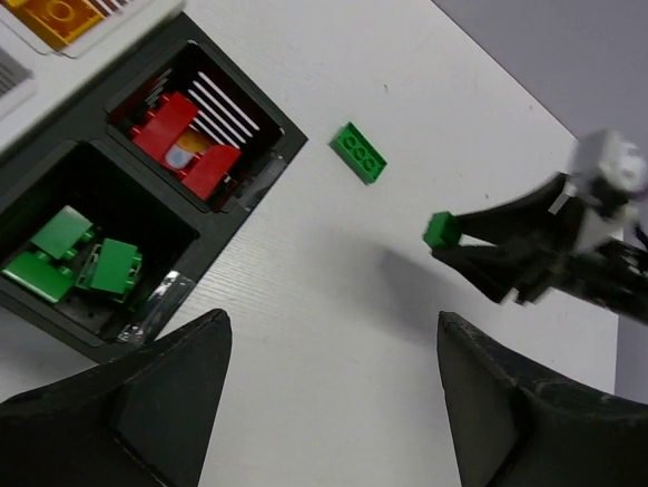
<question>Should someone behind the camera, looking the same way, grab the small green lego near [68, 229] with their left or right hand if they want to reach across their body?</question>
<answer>right</answer>
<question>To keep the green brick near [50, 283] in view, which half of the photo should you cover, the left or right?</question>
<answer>right</answer>
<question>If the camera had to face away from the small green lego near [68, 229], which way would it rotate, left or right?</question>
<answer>right</answer>
